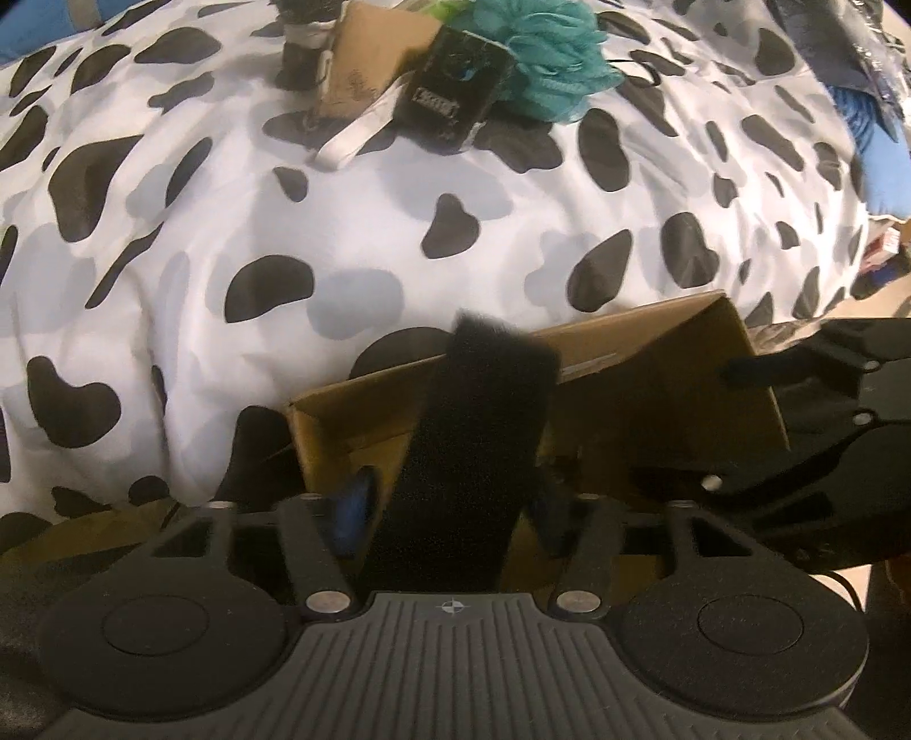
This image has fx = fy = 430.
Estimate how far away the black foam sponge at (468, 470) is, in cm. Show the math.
True span ≈ 4.0 cm
Edge pixels: (406, 448), (529, 493)
Span in pixels = √((529 - 406)² + (493 - 448)²) = 131 px
Distance = focal length × true span / span in pixels = 430 × 4.0 / 131 = 13.1 cm
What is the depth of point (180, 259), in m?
0.18
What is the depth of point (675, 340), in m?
0.27
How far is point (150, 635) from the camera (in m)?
0.04
